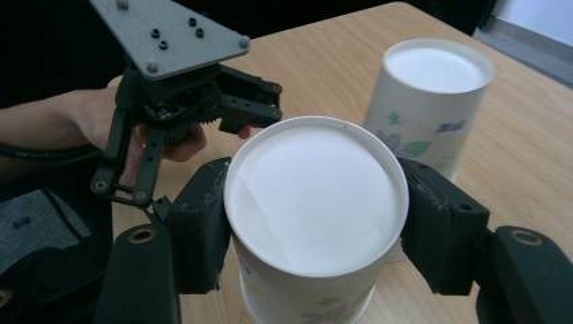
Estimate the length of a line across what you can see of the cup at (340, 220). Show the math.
True size ≈ 4.4 cm
Edge pixels: (229, 220), (406, 220)
Apparent size = 406 − 229 = 177 px
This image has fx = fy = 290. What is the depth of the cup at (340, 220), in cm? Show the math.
Depth = focal length × true size ÷ apparent size = 290 × 4.4 ÷ 177 = 7.2 cm
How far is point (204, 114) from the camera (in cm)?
20.6
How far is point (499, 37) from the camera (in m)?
1.61
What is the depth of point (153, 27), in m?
0.15
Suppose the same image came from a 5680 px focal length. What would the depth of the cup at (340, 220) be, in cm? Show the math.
Depth = focal length × true size ÷ apparent size = 5680 × 4.4 ÷ 177 = 141.2 cm
